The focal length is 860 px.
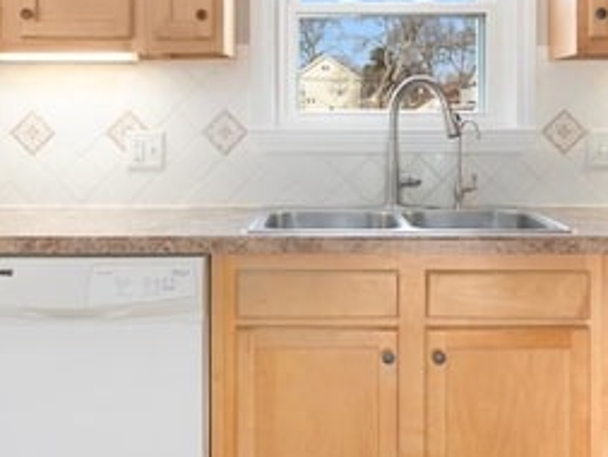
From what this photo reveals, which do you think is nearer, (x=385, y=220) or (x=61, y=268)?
(x=61, y=268)

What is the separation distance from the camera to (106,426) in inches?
89.8

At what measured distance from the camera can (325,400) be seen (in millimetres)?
2239

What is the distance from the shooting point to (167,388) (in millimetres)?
2251

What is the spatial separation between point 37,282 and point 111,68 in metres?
0.88

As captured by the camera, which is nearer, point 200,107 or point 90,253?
point 90,253

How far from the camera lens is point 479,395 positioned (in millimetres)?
2200

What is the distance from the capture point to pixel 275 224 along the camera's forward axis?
8.82ft

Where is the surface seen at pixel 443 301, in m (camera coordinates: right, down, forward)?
(0.36, 0.18, 2.18)

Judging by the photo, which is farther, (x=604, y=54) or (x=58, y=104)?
(x=58, y=104)

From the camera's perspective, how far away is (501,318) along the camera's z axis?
217 cm

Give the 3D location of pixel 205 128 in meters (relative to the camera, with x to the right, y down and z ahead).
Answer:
(-0.32, -0.33, 2.86)

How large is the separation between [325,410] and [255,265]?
403 mm

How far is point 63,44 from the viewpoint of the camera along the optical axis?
256 cm

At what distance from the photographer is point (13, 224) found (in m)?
2.51

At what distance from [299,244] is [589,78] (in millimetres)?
1214

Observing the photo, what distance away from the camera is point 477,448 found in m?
2.22

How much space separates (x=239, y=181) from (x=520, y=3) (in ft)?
3.60

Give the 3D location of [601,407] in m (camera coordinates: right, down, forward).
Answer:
(0.75, 0.45, 2.16)

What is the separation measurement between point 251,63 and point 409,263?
3.30 ft

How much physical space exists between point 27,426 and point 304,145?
1143 mm
